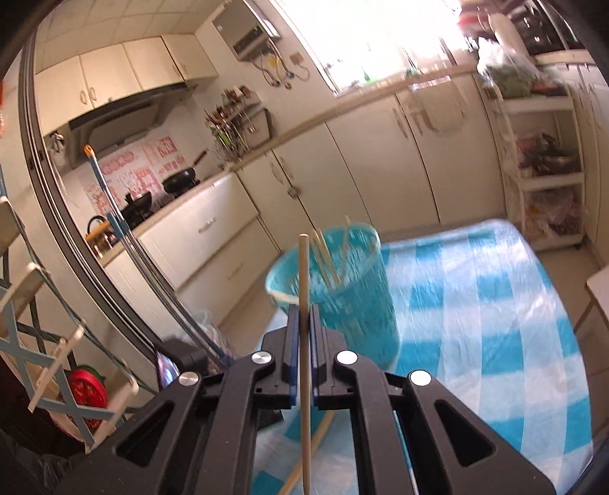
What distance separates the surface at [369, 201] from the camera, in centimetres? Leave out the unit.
115.9
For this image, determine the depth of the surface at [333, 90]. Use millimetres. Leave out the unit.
1314
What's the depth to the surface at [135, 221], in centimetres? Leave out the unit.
109.1
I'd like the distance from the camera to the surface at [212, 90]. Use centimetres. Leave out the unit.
159.6
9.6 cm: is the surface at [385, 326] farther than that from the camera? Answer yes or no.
Yes.
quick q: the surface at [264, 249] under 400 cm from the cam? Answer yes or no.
Yes.
